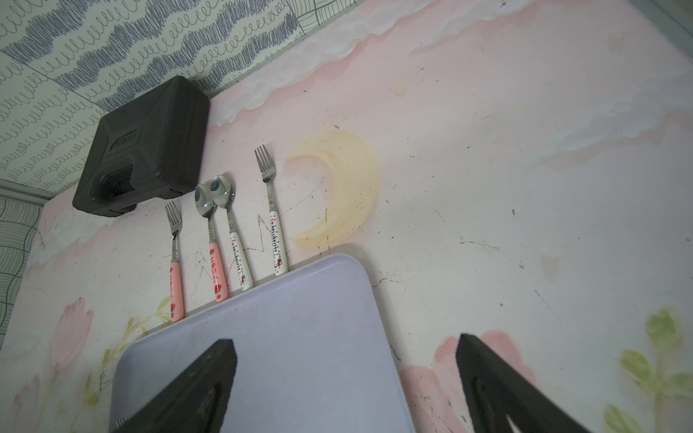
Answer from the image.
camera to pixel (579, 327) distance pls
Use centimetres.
About 18.2cm.
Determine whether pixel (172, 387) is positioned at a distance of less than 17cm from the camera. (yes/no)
yes
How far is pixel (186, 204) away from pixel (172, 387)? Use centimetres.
Best guess: 40.2cm.
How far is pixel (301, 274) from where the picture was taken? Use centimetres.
Pixel (301, 274) sits about 28.1cm away.
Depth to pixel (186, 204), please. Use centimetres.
Roughly 40.5cm.
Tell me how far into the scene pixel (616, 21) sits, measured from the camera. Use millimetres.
239mm, roughly.
